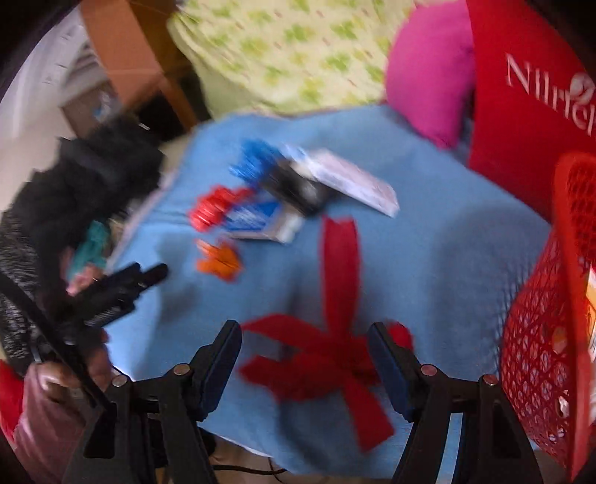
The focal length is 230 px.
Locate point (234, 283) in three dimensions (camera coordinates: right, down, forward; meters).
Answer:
(-0.078, 0.025, 0.256)

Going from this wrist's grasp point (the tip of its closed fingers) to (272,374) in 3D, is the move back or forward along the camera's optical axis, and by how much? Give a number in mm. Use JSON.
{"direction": "forward", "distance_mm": 33}

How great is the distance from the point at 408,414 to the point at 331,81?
0.917 meters

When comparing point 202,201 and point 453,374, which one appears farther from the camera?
point 202,201

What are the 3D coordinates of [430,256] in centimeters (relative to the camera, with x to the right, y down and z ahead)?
(12.5, -0.6, 19.6)

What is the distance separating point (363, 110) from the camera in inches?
20.72

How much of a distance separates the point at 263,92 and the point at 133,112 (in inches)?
30.43

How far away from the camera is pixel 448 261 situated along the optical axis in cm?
18.6

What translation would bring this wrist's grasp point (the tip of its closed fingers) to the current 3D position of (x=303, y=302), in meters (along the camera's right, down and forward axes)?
(0.000, 0.001, 0.081)

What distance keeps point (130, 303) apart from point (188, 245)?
20.2cm

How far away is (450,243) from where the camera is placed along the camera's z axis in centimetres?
19.6

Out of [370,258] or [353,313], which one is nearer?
[353,313]

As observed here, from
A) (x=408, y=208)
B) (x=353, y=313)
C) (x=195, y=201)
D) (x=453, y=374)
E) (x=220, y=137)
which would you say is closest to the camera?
(x=453, y=374)

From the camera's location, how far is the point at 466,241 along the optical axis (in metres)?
0.191

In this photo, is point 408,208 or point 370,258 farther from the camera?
point 408,208

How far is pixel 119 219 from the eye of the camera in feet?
1.917

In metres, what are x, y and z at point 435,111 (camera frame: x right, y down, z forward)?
(0.228, -0.257, 0.276)

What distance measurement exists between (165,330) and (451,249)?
341mm

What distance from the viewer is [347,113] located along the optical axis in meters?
0.536

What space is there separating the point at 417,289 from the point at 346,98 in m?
0.754

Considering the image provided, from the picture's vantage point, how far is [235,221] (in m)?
0.268

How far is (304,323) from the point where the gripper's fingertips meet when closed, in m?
0.056

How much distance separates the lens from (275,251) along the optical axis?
26.3cm

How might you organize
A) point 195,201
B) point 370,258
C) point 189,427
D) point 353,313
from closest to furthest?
point 189,427 → point 353,313 → point 370,258 → point 195,201

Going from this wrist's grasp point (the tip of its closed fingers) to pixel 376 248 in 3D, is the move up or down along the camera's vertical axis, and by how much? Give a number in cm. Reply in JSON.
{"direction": "up", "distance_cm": 5.0}

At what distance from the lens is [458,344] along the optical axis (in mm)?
142

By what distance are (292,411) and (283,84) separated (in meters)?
0.949
